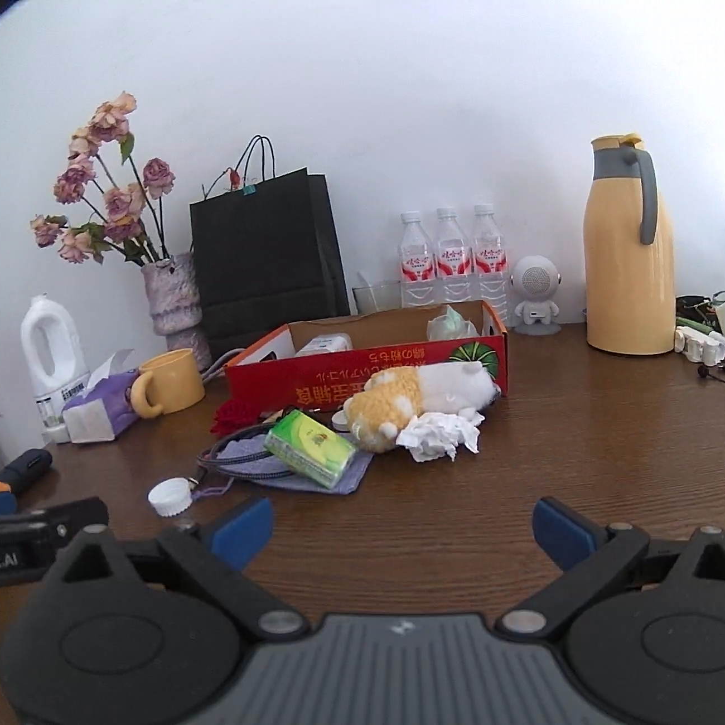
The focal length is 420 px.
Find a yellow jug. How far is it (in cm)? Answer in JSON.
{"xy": [627, 227], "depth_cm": 45.9}
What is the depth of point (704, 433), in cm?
31.3
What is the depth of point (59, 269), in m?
0.813
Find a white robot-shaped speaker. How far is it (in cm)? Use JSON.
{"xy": [534, 278], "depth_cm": 64.5}
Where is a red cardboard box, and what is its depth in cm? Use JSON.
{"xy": [267, 376], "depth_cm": 46.3}
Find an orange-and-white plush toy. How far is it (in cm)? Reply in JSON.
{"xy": [395, 396], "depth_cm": 35.4}
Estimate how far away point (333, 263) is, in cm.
69.9
